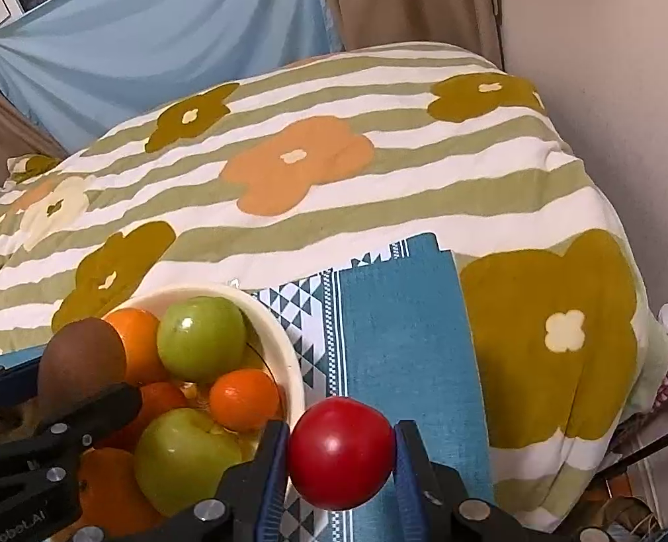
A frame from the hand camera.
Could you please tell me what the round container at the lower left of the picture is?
It is a cream-coloured bowl.
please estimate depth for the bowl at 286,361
19.9 centimeters
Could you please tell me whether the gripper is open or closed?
Closed around an object
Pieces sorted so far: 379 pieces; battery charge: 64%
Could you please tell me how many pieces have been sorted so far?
379 pieces
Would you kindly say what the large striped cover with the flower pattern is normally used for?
Covering a bed
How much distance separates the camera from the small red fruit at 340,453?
10.0 centimeters
